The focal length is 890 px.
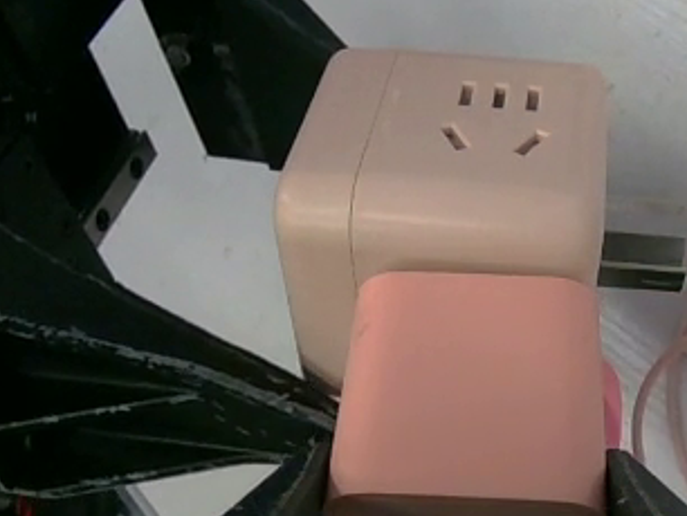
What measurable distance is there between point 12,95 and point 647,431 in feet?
0.665

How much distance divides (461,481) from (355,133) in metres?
0.068

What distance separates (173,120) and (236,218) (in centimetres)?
7.3

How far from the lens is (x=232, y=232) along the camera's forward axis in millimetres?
433

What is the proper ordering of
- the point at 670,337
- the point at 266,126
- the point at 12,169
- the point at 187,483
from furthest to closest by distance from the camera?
1. the point at 187,483
2. the point at 670,337
3. the point at 266,126
4. the point at 12,169

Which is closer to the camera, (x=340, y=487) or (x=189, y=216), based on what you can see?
(x=340, y=487)

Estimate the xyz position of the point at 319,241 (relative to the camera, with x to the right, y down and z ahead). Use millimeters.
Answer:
(-4, -3, 154)

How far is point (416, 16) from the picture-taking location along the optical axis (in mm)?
355

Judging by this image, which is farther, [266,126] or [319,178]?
[266,126]

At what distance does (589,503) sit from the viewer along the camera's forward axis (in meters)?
0.119

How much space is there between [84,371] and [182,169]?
0.295 metres

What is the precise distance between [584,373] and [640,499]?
28 mm

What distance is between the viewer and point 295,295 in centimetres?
16.3

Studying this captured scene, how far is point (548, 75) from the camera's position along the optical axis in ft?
0.559

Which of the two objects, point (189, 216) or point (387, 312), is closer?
point (387, 312)

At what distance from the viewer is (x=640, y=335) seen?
0.278 meters

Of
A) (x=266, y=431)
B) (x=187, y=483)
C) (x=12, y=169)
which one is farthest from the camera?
(x=187, y=483)

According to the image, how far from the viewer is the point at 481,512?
122 mm

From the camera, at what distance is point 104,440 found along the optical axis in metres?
0.192

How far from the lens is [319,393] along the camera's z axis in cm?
17.5

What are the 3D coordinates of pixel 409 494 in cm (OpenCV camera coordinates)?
(0.9, 3.3, 12.1)

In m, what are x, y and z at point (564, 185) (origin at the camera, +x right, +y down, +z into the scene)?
(0.037, -0.012, 0.148)

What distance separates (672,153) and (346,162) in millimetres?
158
